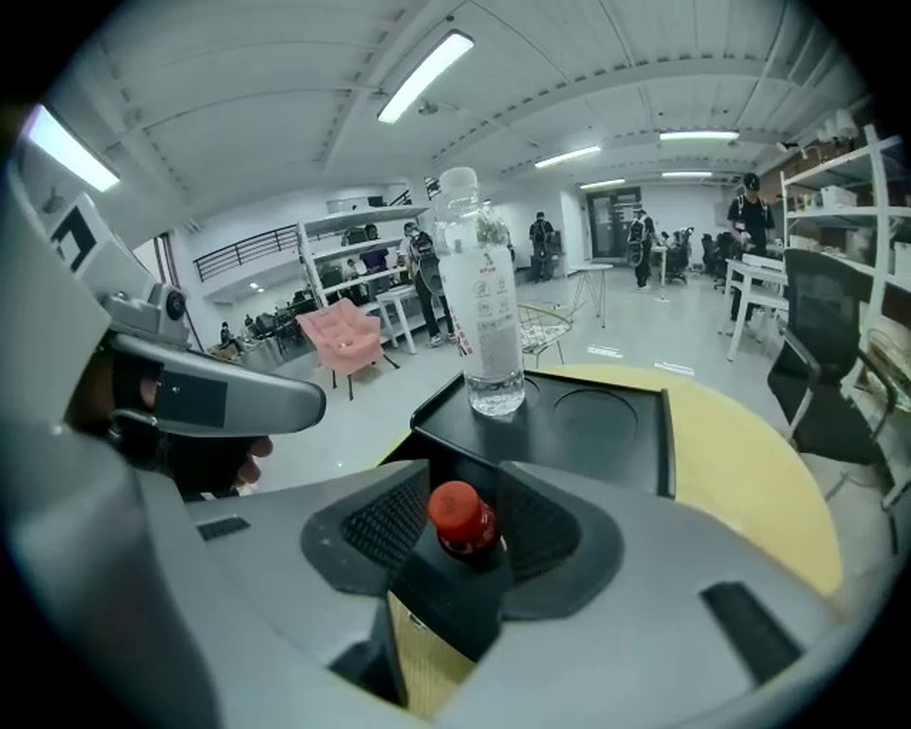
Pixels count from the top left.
grip width for the small bottle seen at [473, 249] ... 5.8 cm
